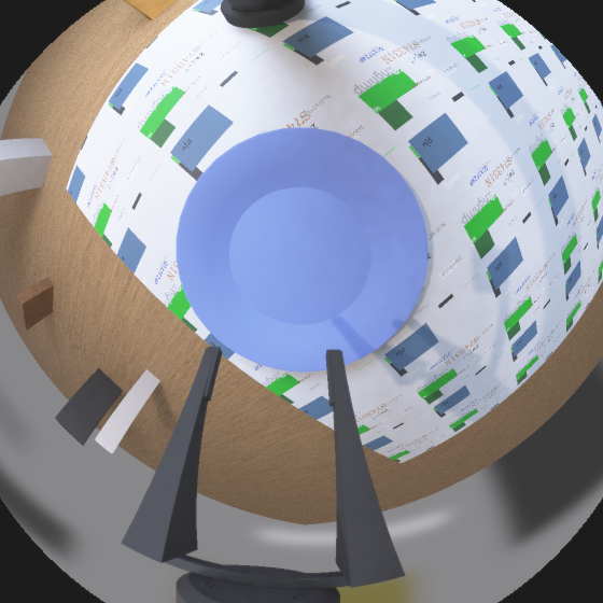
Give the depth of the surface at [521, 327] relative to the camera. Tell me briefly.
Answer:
22.4 centimeters.
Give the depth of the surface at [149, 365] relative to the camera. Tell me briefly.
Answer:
126.5 centimeters.
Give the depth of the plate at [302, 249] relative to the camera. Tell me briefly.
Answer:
20.1 centimeters.
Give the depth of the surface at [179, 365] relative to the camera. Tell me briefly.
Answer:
122.6 centimeters.
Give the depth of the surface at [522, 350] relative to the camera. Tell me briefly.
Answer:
24.2 centimeters.
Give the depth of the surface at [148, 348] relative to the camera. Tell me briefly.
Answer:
119.5 centimeters.
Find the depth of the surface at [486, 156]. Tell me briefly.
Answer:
It's about 14.4 centimeters away.
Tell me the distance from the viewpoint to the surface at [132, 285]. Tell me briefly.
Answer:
I'd estimate 101.0 centimeters.
